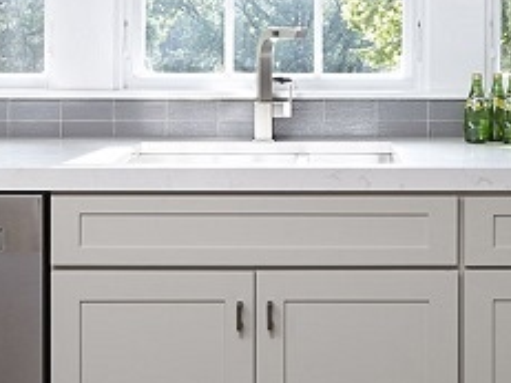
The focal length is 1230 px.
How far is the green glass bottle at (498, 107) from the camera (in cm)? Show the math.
Edges: (498, 72), (497, 142)
True size ≈ 18.7 cm
Size in the image = √((498 - 497)² + (142 - 72)²) = 70 px
Distance from the camera = focal length × true size / size in the image = 1230 × 18.7 / 70 = 328.6 cm
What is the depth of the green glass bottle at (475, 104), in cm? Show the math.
Edges: (477, 73), (477, 144)
True size ≈ 19.0 cm
Size in the image = 144 - 73 = 71 px
Distance from the camera = focal length × true size / size in the image = 1230 × 19.0 / 71 = 329.2 cm
